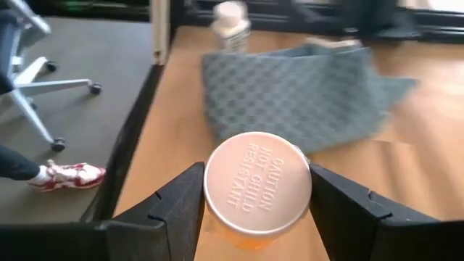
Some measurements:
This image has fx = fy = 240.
| L/R of the cloth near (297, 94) w.r.t. gripper | Right |
| Euclidean distance to the amber pill bottle near (258, 190) from fingertips | 0.018 metres |
| tool-frame move to the white bottle near (232, 21) | Left 0.016 metres, then up 0.084 metres, then forward 0.263 metres |
| the cloth depth (from camera) | 0.292 metres |
